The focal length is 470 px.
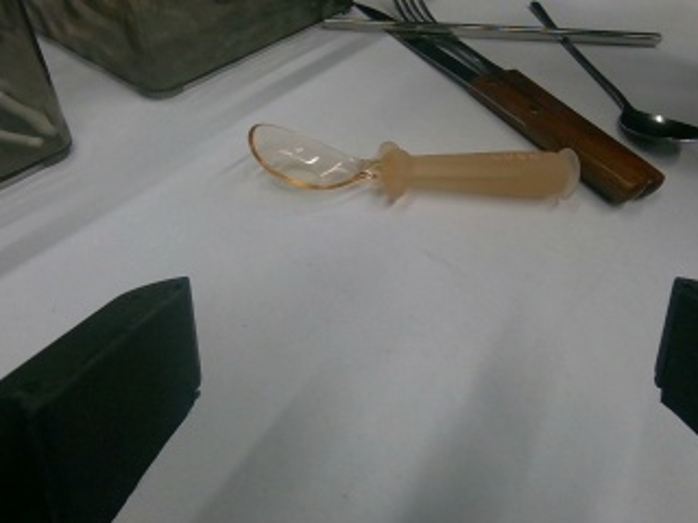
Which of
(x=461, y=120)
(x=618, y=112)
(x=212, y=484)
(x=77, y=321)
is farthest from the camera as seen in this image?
(x=618, y=112)

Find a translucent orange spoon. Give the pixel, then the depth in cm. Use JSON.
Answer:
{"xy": [446, 171], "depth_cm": 18.2}

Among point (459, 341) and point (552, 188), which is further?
point (552, 188)

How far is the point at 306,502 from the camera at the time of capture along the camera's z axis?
0.364ft

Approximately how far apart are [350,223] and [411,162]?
0.036 metres

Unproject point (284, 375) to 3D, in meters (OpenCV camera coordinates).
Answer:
(-0.017, 0.031, 0.131)

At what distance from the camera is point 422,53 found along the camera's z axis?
25.4 centimetres

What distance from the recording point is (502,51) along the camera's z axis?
277 mm

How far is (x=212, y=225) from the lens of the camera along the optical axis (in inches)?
6.41

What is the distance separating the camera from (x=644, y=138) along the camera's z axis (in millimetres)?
233

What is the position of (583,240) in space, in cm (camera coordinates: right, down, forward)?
(9.2, -0.8, 17.9)

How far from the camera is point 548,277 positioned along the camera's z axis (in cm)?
16.5

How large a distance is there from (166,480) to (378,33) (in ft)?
0.810

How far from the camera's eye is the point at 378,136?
0.206 m

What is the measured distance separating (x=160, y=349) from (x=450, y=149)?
163 millimetres

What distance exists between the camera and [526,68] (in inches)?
10.47

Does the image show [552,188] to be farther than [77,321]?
Yes

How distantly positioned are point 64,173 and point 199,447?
0.112m
